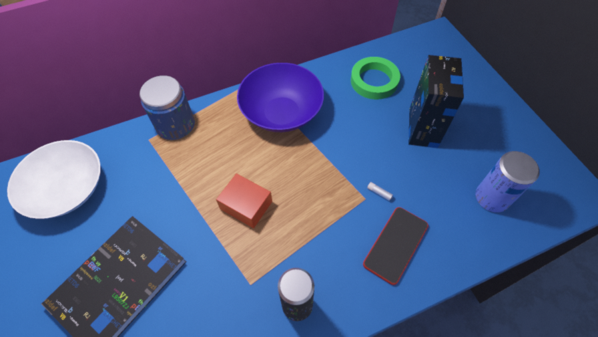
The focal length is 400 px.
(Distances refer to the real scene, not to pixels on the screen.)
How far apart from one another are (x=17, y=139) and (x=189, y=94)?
473mm

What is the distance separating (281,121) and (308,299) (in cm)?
43.2

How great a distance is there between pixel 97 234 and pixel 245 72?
67.4 cm

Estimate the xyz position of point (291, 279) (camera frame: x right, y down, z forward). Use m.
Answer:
(-0.010, 0.159, 0.580)

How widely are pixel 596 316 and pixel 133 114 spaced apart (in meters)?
1.69

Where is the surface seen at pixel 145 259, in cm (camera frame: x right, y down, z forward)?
(-27.3, 16.1, 71.5)

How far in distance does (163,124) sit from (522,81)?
78.5 centimetres

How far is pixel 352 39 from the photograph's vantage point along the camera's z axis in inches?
51.95

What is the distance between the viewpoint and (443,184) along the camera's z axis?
31.79 inches

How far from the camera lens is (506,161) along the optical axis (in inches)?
27.19

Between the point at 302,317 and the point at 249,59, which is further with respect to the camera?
the point at 249,59

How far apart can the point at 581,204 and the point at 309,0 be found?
0.82 m

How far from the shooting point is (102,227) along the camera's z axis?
2.523 ft

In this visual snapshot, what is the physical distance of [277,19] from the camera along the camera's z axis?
3.709 feet

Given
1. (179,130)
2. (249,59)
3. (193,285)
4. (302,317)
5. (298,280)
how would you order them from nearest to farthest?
(298,280) < (302,317) < (193,285) < (179,130) < (249,59)

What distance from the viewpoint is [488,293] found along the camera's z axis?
135.4 cm

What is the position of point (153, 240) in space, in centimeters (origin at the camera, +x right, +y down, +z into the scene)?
(-26.5, 13.1, 73.3)

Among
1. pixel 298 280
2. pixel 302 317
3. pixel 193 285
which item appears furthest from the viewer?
pixel 193 285

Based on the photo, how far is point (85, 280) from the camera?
0.70 metres

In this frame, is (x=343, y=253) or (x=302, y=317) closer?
(x=302, y=317)

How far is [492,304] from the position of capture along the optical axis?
56.29 inches

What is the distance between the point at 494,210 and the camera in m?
0.76

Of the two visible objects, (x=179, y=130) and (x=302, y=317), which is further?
(x=179, y=130)
